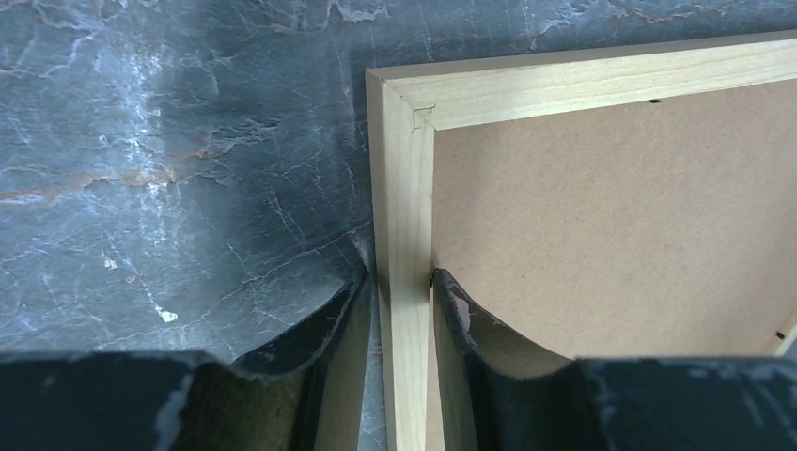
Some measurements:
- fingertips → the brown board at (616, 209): 3.9 inches
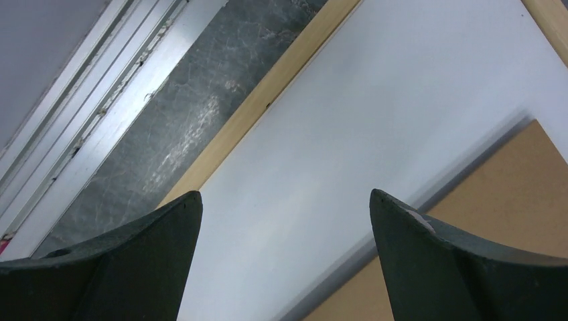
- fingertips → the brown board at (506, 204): 9.6 inches
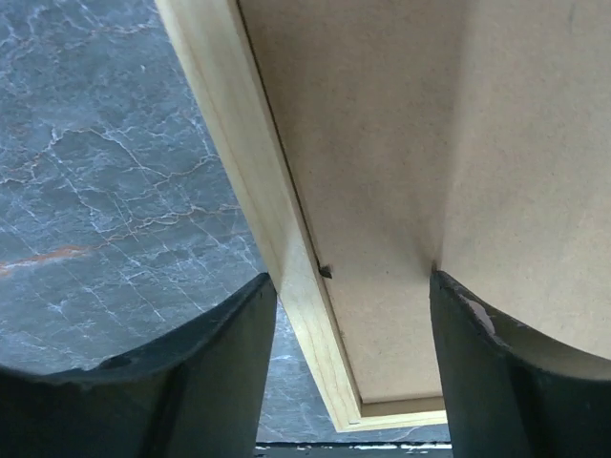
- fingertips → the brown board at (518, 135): 2.9 inches
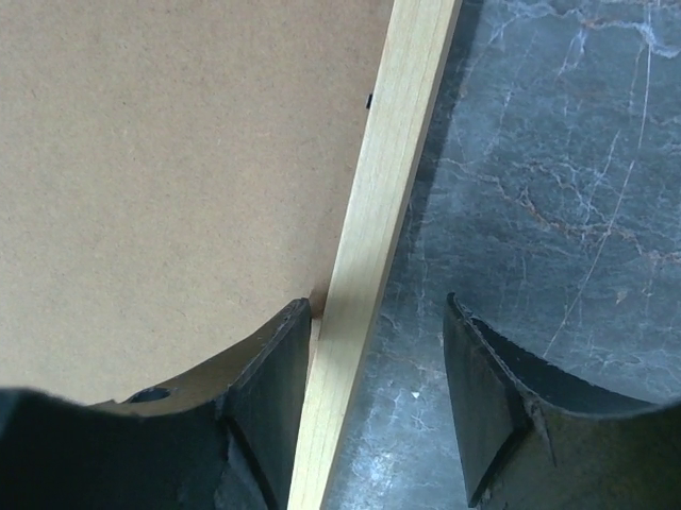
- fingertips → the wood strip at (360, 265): 0.6 inches
